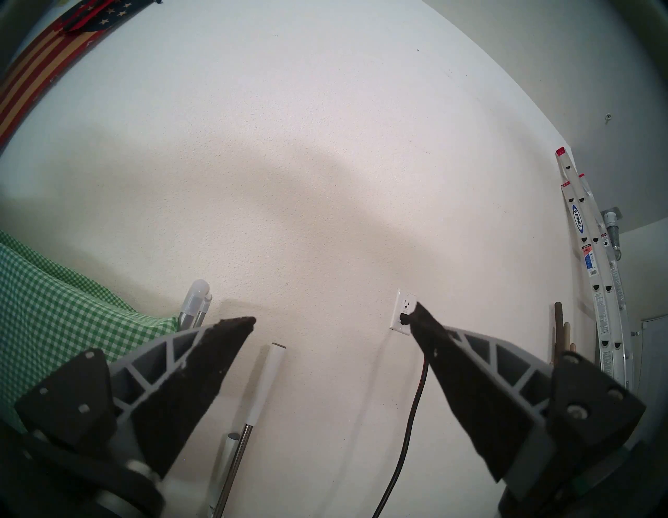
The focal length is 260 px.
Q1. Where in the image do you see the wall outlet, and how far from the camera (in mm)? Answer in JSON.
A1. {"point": [403, 307], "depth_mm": 681}

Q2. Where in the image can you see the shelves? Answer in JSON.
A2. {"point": null}

